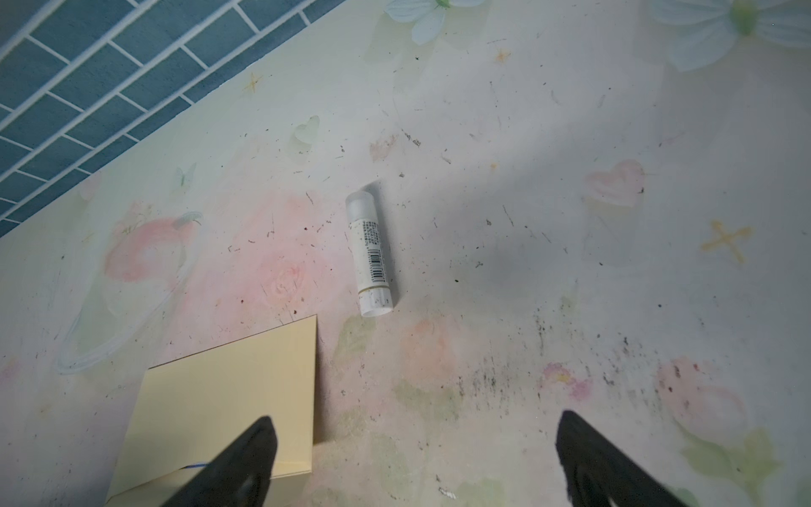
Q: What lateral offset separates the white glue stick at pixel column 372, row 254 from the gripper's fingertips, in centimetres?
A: Left by 2.9 centimetres
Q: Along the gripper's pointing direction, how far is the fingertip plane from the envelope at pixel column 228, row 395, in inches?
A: About 5.0 inches
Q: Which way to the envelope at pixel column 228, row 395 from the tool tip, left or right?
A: Left
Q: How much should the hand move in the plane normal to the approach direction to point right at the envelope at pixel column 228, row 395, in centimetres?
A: Left by 17.0 centimetres / down by 13.5 centimetres
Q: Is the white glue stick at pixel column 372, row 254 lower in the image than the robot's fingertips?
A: No
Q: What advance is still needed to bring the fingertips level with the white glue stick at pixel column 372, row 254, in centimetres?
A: About 14.3 centimetres
